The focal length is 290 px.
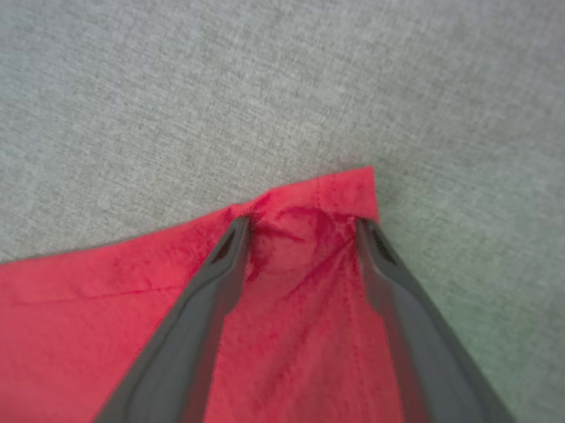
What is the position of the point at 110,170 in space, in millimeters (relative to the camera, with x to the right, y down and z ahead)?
(-57, -14, 97)

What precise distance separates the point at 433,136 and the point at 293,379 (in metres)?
0.09

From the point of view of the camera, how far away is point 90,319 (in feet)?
0.36

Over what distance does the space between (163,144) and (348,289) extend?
7.7 cm

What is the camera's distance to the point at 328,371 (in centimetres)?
10.1

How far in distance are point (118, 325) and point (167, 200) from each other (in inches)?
2.05

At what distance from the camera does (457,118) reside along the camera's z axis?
8.2 cm

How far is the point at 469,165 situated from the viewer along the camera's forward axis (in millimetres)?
83

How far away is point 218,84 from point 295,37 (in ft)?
0.09

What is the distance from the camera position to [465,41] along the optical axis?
7.9 centimetres

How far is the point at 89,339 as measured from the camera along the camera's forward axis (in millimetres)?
110

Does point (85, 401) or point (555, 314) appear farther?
point (85, 401)

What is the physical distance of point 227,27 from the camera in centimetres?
8.6

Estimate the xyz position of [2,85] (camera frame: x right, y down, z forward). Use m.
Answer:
(-0.096, -0.043, 0.098)

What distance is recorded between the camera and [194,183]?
94 millimetres

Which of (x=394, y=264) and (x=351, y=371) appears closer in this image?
(x=394, y=264)

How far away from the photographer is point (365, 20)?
81 millimetres

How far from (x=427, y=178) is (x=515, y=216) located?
0.099 ft

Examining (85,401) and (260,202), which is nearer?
(260,202)

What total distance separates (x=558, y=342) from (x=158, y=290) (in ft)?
0.45

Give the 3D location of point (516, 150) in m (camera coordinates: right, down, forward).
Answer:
(0.070, -0.018, 0.081)
